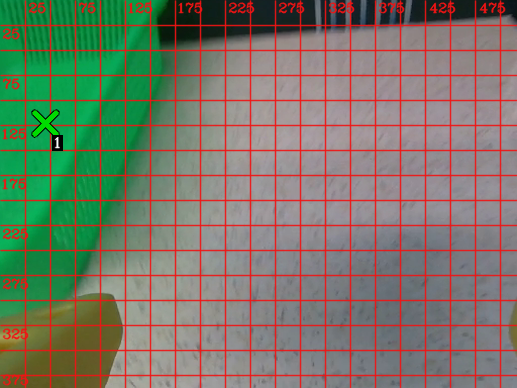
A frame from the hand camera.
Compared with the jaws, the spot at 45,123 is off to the left.
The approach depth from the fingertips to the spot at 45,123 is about 300 mm.
